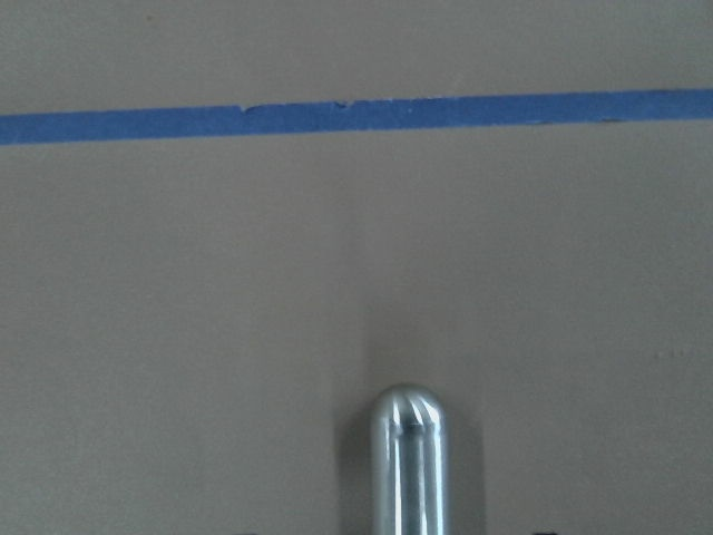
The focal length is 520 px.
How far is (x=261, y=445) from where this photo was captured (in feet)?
0.573

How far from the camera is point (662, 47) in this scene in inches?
6.62

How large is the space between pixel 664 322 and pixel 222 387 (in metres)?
0.149

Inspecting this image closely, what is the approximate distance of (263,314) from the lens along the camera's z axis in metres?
0.172

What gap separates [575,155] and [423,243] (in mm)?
57

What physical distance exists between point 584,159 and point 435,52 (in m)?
0.060

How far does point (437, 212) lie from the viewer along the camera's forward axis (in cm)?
17.1

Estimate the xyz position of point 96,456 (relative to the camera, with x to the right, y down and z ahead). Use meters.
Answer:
(-0.088, 0.063, 0.175)

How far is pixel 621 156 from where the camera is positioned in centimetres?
17.0

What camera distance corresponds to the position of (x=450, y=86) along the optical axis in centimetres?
16.9

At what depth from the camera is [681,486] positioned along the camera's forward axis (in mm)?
175

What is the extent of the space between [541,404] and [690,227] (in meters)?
0.076

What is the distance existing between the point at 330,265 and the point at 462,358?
0.054 m

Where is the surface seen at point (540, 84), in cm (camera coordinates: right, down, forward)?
(6.0, -6.1, 16.9)

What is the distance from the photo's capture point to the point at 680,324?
6.79 inches

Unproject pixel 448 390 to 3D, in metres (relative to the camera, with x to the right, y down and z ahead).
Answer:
(0.031, 0.040, 0.173)

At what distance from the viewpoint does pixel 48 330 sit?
17.3cm

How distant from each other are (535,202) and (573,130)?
0.026 m
